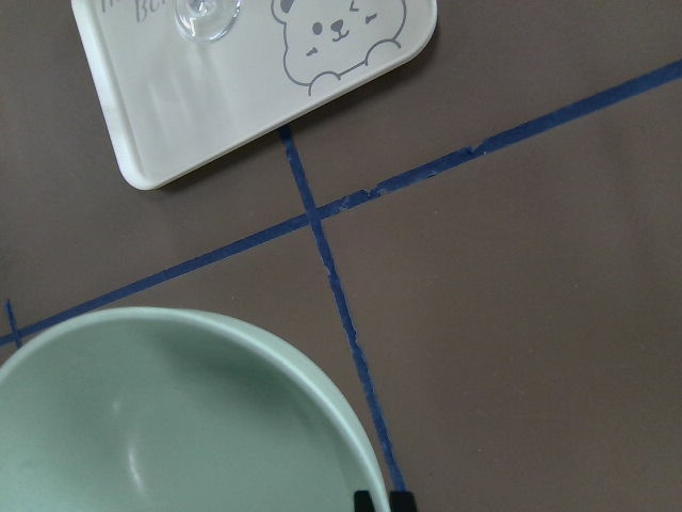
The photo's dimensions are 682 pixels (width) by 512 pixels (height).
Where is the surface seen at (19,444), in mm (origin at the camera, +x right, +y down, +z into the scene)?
(-118, 69, 179)

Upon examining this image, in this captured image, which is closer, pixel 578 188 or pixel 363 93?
pixel 578 188

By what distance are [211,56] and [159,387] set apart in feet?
1.05

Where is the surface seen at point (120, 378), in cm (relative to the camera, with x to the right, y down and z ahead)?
(-8.5, 4.7, 18.9)

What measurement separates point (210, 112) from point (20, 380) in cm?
29.7

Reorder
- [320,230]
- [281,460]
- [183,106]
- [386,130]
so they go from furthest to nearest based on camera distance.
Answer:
[183,106] → [320,230] → [386,130] → [281,460]

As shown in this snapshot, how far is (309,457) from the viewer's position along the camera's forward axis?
0.19 meters

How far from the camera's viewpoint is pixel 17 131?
0.53 m

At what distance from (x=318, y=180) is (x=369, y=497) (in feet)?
0.89

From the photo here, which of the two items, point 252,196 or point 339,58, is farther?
point 252,196

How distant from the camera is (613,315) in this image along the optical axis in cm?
31.3

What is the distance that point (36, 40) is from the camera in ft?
1.67

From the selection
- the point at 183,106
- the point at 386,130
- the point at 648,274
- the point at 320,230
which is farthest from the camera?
the point at 183,106

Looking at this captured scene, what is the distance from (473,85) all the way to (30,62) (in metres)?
0.46

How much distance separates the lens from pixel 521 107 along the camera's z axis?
326 mm

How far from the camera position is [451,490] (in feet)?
1.20

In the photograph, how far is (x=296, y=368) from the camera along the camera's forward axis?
18.1 centimetres

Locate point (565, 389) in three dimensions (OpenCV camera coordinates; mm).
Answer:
(148, 90, 328)

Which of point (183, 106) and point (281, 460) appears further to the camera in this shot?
point (183, 106)

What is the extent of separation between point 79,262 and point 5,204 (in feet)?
0.43

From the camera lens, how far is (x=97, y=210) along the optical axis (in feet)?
1.61

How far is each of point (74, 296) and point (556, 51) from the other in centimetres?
49.4

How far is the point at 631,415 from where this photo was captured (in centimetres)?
31.3
